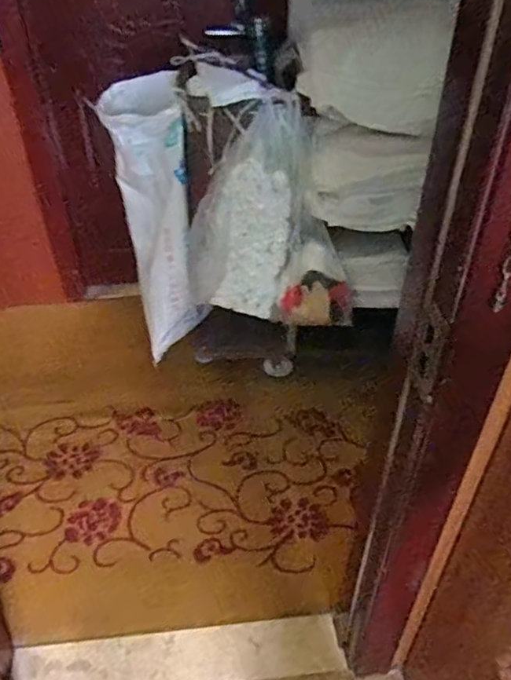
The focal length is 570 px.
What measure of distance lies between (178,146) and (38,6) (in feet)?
2.399

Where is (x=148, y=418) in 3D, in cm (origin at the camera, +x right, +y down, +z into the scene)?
(-34.5, 25.3, 183.2)

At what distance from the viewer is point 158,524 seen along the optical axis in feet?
5.224

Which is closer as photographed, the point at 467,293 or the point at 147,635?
the point at 467,293

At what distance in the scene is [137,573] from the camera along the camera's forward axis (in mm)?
1504

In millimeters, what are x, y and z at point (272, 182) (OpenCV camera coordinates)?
(42, -392, 1426)

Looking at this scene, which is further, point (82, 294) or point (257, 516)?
point (82, 294)

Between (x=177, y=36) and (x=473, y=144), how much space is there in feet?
5.028

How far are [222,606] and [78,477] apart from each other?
572 millimetres

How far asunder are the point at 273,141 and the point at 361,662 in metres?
1.236

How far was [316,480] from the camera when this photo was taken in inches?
67.00

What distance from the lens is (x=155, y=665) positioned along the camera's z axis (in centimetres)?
129.6

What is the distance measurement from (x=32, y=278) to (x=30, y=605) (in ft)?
4.205

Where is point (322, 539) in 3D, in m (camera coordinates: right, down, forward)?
(0.188, 0.558, 1.588)

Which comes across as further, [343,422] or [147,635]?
[343,422]

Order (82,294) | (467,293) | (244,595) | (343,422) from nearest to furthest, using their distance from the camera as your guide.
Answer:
(467,293) < (244,595) < (343,422) < (82,294)

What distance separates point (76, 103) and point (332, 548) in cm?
165.4

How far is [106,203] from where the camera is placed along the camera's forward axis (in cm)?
212.7

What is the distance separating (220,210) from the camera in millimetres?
1480

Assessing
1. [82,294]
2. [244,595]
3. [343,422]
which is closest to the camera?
[244,595]

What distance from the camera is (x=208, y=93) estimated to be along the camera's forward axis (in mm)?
1386

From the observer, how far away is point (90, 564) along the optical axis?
59.52 inches

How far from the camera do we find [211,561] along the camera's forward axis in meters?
1.534
